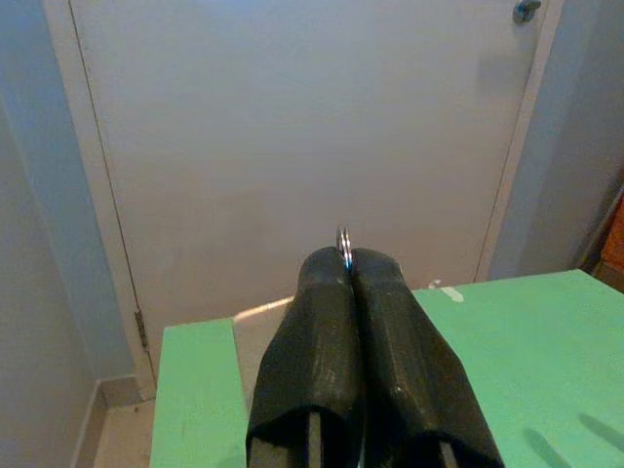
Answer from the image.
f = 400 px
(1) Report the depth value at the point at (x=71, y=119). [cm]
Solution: 67.0 centimetres
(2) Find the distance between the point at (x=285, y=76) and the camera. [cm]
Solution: 71.7 centimetres
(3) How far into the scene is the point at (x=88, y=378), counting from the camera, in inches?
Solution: 34.2 inches
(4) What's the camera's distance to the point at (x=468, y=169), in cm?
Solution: 90.7 centimetres
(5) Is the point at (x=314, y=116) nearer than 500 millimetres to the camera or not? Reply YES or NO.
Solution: NO
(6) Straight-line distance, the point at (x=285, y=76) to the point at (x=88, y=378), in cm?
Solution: 76.3 centimetres
